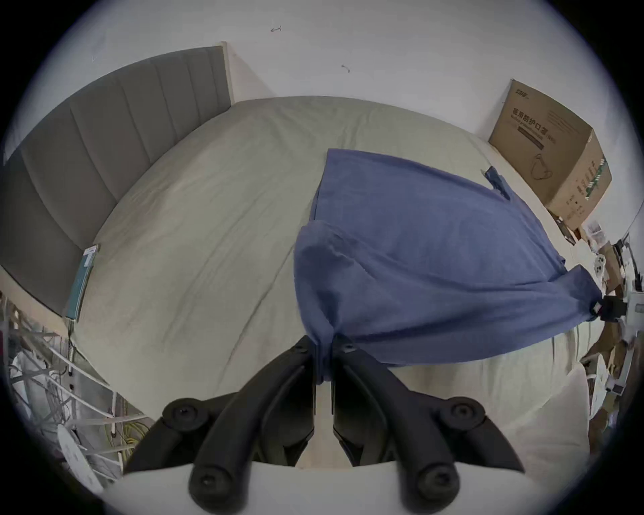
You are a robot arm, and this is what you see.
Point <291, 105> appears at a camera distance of 24 inches.
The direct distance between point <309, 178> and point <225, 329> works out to 10 inches.
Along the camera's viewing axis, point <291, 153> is 14 inches out.
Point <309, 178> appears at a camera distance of 12 inches.
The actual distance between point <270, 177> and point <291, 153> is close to 4 inches.
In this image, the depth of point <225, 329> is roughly 7 inches.
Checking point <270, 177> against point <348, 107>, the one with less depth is point <270, 177>.
